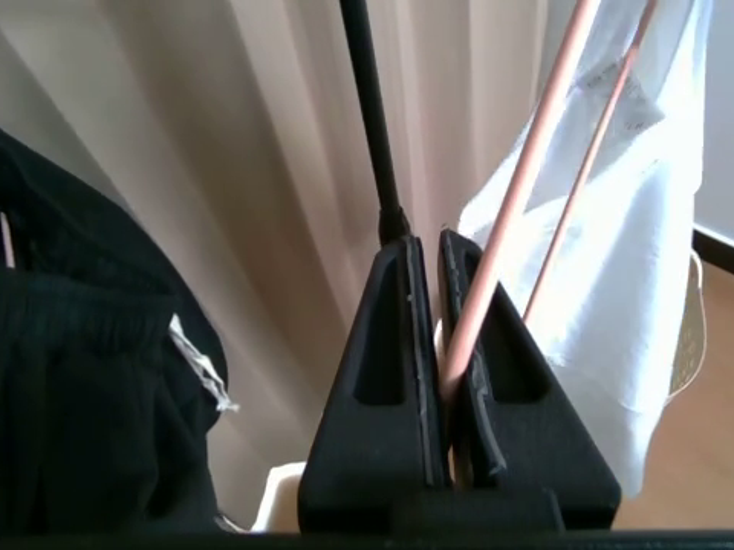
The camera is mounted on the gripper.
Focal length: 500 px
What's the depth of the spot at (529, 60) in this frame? 37.2 inches
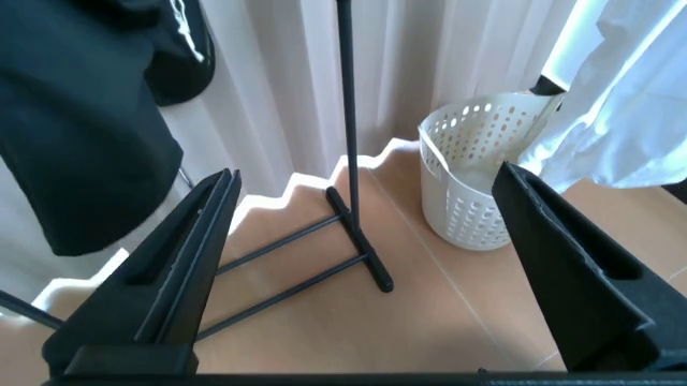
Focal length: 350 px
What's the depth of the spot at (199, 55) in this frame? 24.0 inches
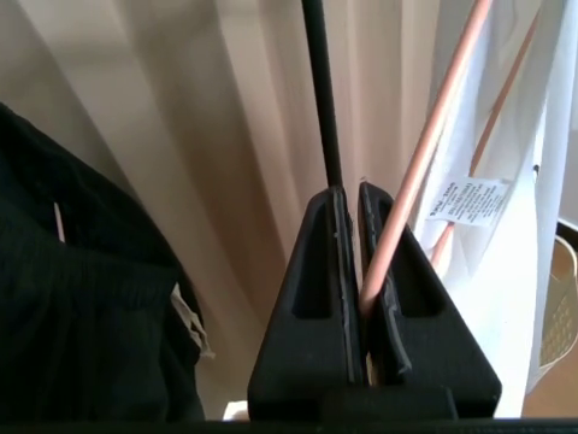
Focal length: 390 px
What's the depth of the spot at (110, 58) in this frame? 21.2 inches
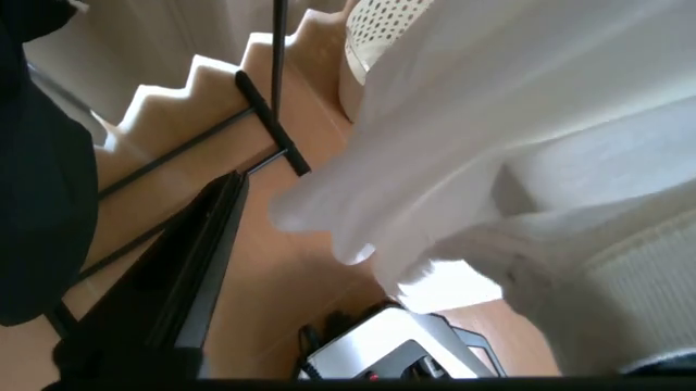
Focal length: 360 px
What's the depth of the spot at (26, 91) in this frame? 10.1 inches
